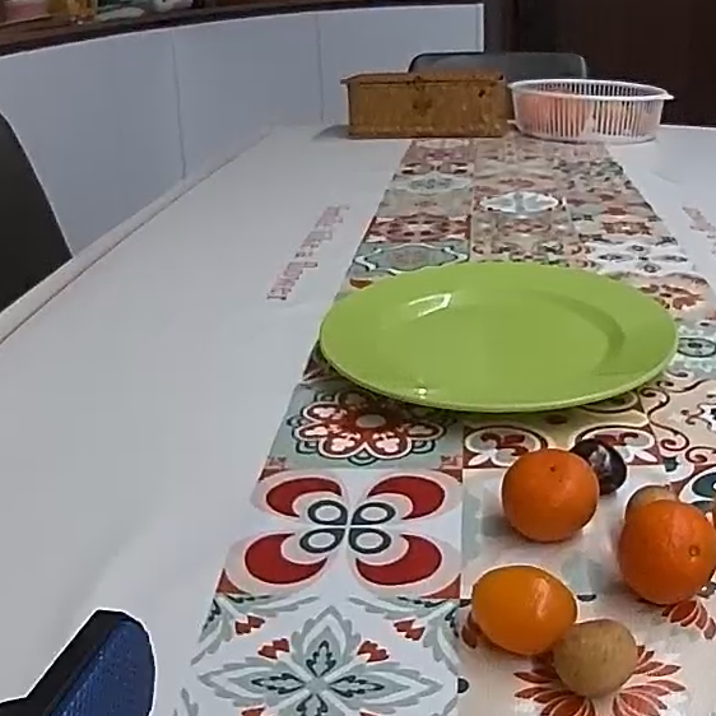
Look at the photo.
### Which side edge of the image, left or right, would the green plate near (507, 338) reach first if pushed sideways along the shortest route out?
Right.

### Once the photo is flipped left to right, which side of the frame holds the green plate near (507, 338), left or right?
Left.

